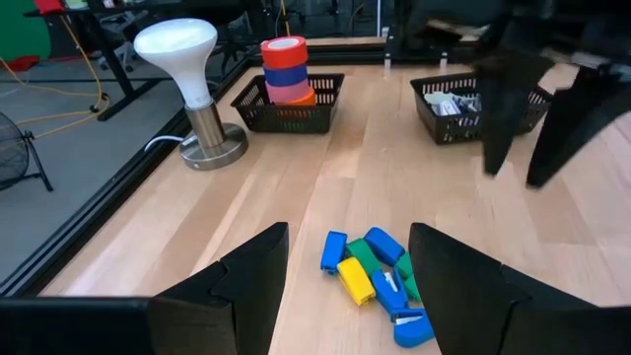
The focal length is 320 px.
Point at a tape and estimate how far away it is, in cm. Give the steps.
Pixel: (283, 49)
Edges: (263, 56), (306, 49)
Apparent size = sqrt((306 - 263)^2 + (56 - 49)^2) = 44 px
Actual size ≈ 5.9 cm
Distance from the camera = focal length * actual size / apparent size = 320 * 5.9 / 44 = 42.9 cm
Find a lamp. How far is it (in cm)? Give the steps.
Pixel: (174, 43)
Edges: (167, 20), (230, 163)
Apparent size = sqrt((230 - 167)^2 + (163 - 20)^2) = 156 px
Actual size ≈ 18.8 cm
Distance from the camera = focal length * actual size / apparent size = 320 * 18.8 / 156 = 38.6 cm
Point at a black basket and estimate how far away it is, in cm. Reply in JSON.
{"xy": [268, 117], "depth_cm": 47.7}
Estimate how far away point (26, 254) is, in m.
1.54
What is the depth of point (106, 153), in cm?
220.0
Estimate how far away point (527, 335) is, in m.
0.05
